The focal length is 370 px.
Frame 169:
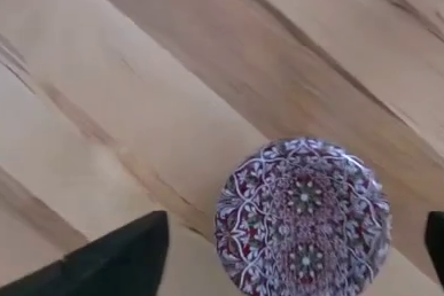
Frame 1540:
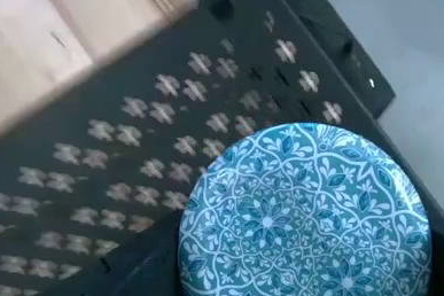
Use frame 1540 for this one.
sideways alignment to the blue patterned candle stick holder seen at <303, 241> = Left 0.2 cm
